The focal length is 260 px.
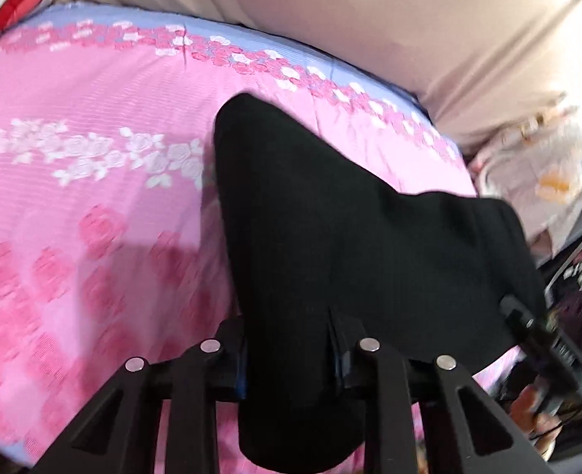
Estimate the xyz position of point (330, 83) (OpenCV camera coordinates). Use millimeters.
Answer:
(75, -288, 418)

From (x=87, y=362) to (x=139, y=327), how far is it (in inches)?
1.72

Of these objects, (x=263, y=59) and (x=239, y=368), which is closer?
(x=239, y=368)

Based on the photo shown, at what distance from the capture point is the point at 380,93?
1.629ft

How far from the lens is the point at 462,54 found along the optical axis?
1.176 ft

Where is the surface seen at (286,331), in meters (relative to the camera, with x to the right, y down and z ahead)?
(-0.002, 0.038, 0.097)

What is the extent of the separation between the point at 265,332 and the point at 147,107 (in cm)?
23.8

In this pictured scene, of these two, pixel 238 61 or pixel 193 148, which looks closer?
pixel 193 148

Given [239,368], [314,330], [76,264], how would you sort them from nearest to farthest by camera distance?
[239,368] < [314,330] < [76,264]

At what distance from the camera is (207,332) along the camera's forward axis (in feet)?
0.483

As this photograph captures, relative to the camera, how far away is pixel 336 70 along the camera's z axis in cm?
45.2

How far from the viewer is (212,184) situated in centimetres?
19.9

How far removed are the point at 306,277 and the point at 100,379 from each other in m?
0.135

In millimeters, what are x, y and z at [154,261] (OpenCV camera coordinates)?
(-89, 17, 151)

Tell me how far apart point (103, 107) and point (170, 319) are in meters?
0.213

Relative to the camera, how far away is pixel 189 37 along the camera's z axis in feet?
0.983

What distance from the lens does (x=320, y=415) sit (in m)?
0.080

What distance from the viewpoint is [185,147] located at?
203 millimetres

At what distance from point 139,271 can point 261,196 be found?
9.3 cm

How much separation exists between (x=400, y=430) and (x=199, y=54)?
429mm

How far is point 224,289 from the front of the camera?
6.52 inches

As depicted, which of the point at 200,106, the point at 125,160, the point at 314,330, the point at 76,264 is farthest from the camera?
the point at 200,106

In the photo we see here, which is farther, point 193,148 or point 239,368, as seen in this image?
point 193,148
